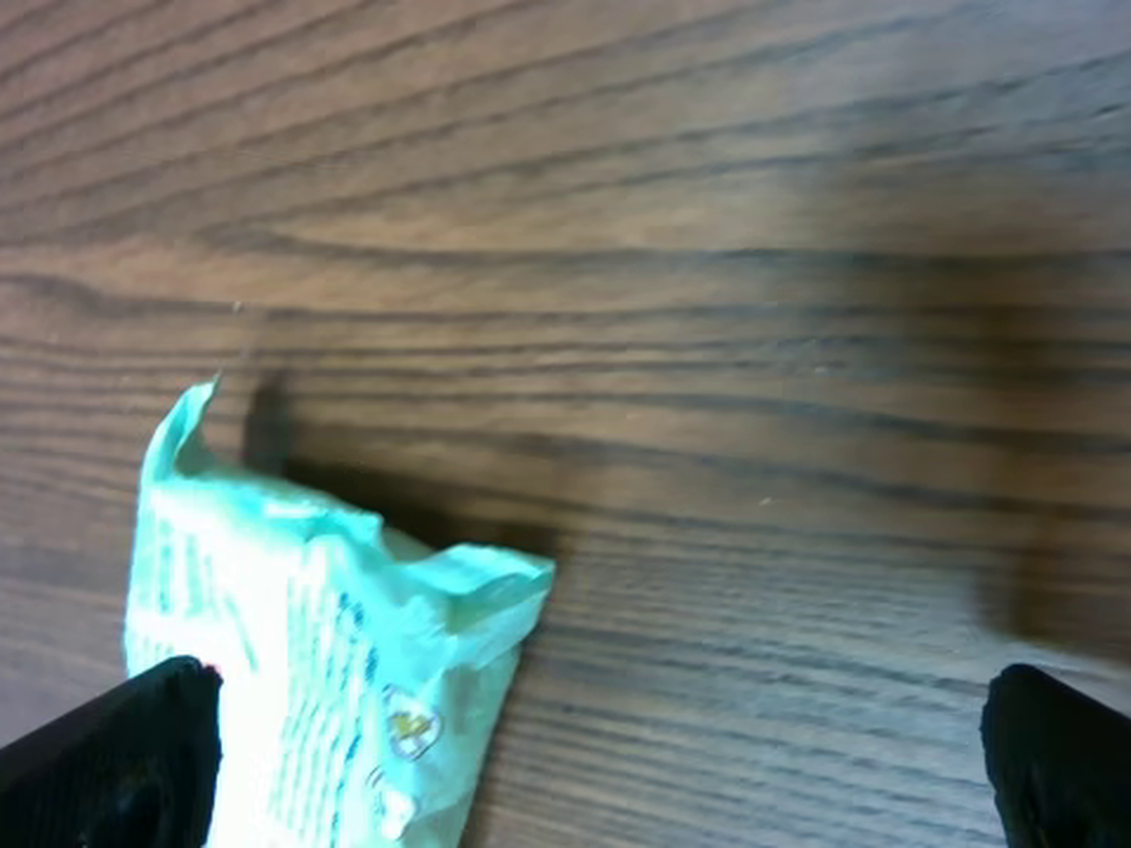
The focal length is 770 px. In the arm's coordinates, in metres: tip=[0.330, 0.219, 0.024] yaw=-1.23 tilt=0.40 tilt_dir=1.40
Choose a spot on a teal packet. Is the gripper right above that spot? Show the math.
Teal packet: pixel (356, 627)
Where the gripper would land: (691, 591)
Offset right in the image ~ -0.045 m
Offset up in the image ~ -0.002 m
Image right, in the arm's axes = (cos(yaw), sin(yaw)) = (cos(-1.23), sin(-1.23)) = (0.334, -0.942)
Image up, in the arm's axes = (-sin(yaw), cos(yaw)) = (0.942, 0.334)
Move = offset right * image right + offset up * image up = -0.045 * (0.334, -0.942) + (-0.002) * (0.942, 0.334) = (-0.017, 0.042) m
Goal = tip + move = (0.330, 0.219) + (-0.017, 0.042) = (0.313, 0.261) m
Distance to move = sqrt((-0.017)**2 + 0.042**2) = 0.045 m
Lined up (within 0.02 m)? 0.045 >= 0.02, so no
